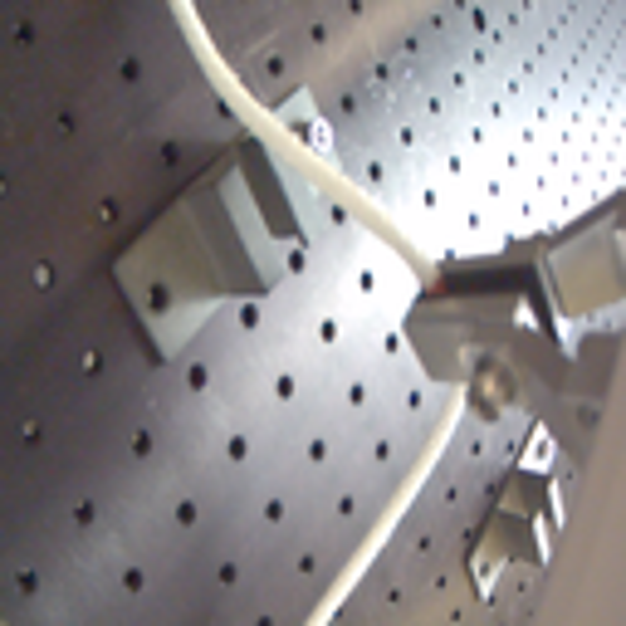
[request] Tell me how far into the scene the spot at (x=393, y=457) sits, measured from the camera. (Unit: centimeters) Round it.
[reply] 23 cm
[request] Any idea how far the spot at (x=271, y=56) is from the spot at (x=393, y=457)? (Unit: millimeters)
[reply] 138 mm
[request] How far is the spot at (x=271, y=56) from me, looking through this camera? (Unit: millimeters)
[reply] 183 mm
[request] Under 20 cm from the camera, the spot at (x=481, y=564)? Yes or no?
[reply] no
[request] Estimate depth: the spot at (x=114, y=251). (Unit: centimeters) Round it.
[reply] 15 cm
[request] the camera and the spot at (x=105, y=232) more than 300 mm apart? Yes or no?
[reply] no
